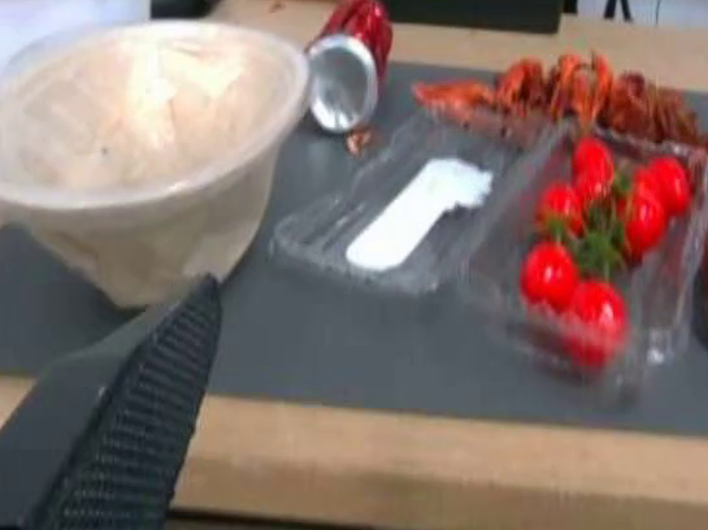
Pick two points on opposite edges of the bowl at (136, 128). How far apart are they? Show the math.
Physical size ≈ 14.3 cm
Endpoints: (23, 52), (264, 215)
Size in pixels = √((264 - 23)² + (215 - 52)²) = 291 px
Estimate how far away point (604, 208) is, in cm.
35.4
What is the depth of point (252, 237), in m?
0.335
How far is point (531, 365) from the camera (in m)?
0.289
